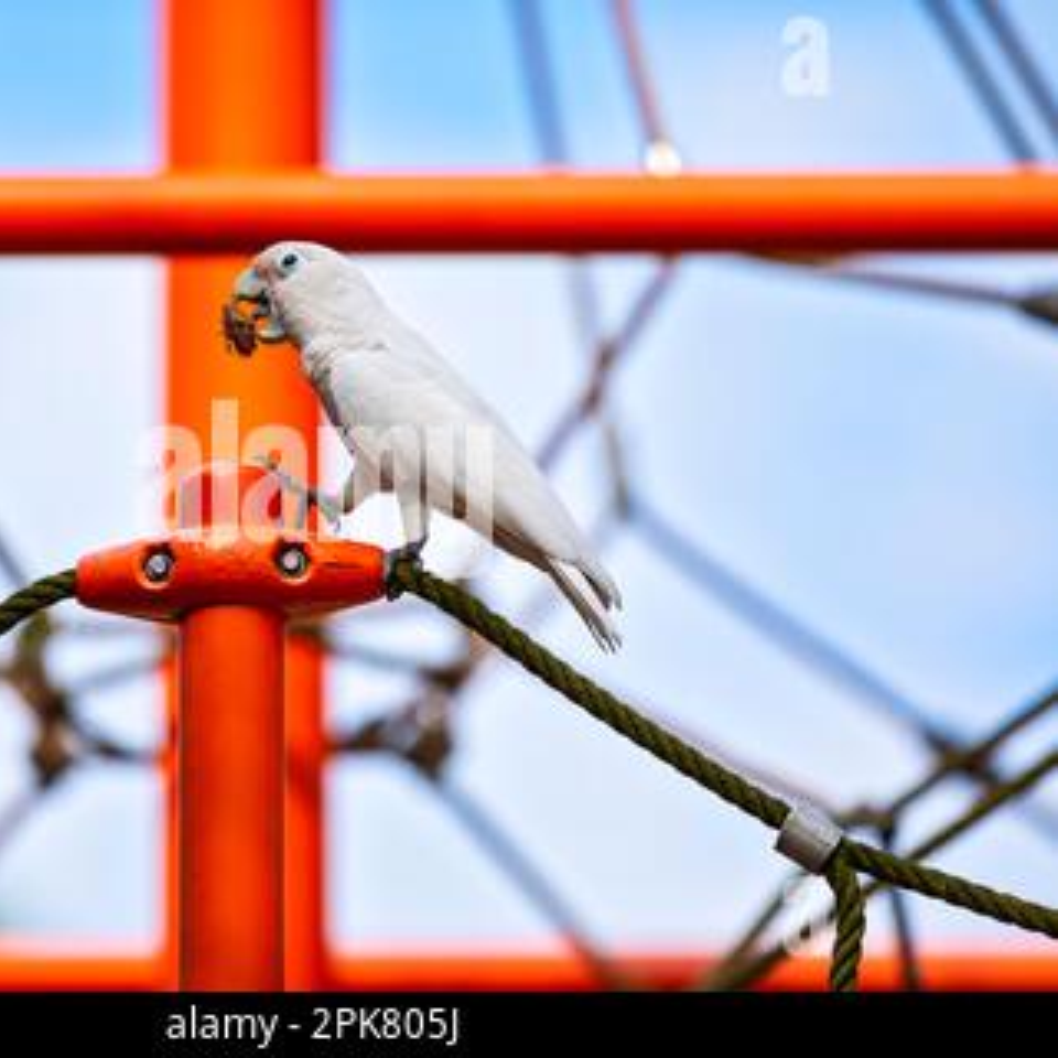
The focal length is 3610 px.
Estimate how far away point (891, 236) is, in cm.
261.3
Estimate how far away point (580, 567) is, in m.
2.16
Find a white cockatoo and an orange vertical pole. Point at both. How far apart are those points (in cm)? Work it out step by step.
White cockatoo: pixel (411, 421), depth ≈ 218.5 cm
Orange vertical pole: pixel (233, 798), depth ≈ 205.5 cm
Difference across the image ≈ 24.2 cm
Depth difference = 218.5 - 205.5 = 13.0 cm
Straight-line distance = sqrt(difference across the image^2 + depth difference^2) = sqrt(24.2^2 + 13.0^2) = 27.5 cm
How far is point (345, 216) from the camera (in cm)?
263.3
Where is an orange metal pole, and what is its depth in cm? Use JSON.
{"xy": [229, 702], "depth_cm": 206.5}
